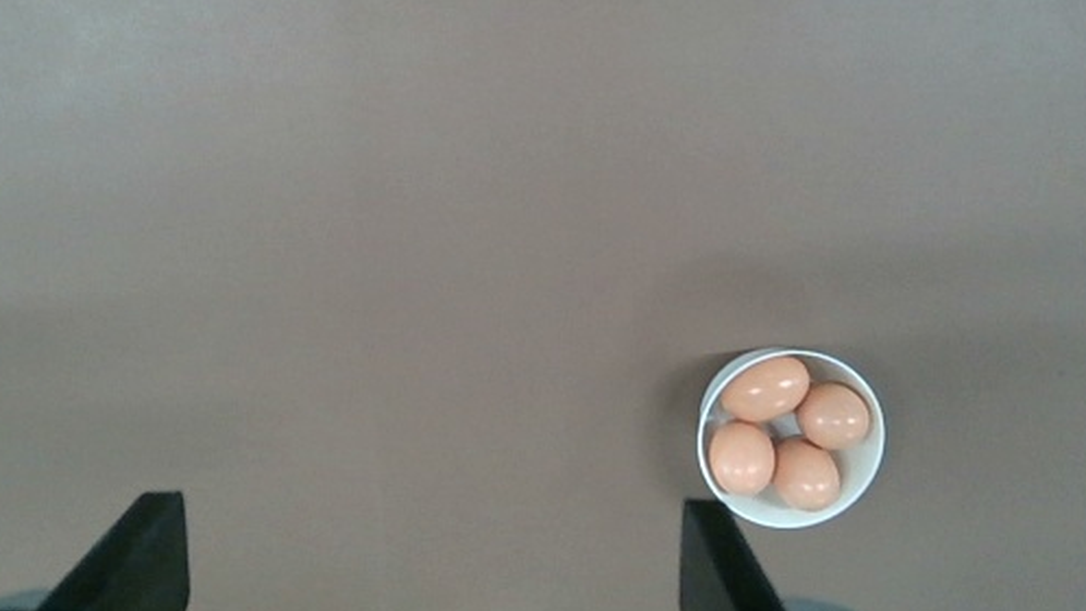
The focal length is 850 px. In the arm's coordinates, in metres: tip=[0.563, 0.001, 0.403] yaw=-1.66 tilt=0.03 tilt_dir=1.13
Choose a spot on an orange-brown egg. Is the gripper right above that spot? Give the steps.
Orange-brown egg: at (807, 472)
Going straight down, the gripper lands at: (492, 233)
Gap right in the picture ~ 0.200 m
Gap up in the picture ~ -0.148 m
Picture right, in the arm's axes = (cos(yaw), sin(yaw)) = (cos(-1.66), sin(-1.66)) = (-0.089, -0.996)
Picture up, in the arm's axes = (-sin(yaw), cos(yaw)) = (0.996, -0.089)
Move = gap right * picture right + gap up * picture up = 0.200 * (-0.089, -0.996) + (-0.148) * (0.996, -0.089) = (-0.165, -0.186) m
Goal = tip + move = (0.563, 0.001) + (-0.165, -0.186) = (0.398, -0.185) m
Distance to move = sqrt((-0.165)**2 + (-0.186)**2) = 0.249 m
Lined up (within 0.02 m)? 0.249 >= 0.02, so no
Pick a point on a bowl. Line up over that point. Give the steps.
Bowl: at (764, 509)
Going straight down, the gripper lands at: (492, 233)
Gap right in the picture ~ 0.175 m
Gap up in the picture ~ -0.177 m
Picture right, in the arm's axes = (cos(yaw), sin(yaw)) = (cos(-1.66), sin(-1.66)) = (-0.089, -0.996)
Picture up, in the arm's axes = (-sin(yaw), cos(yaw)) = (0.996, -0.089)
Move = gap right * picture right + gap up * picture up = 0.175 * (-0.089, -0.996) + (-0.177) * (0.996, -0.089) = (-0.192, -0.159) m
Goal = tip + move = (0.563, 0.001) + (-0.192, -0.159) = (0.371, -0.158) m
Distance to move = sqrt((-0.192)**2 + (-0.159)**2) = 0.249 m
Lined up before the move (within 0.02 m)? 0.249 >= 0.02, so no
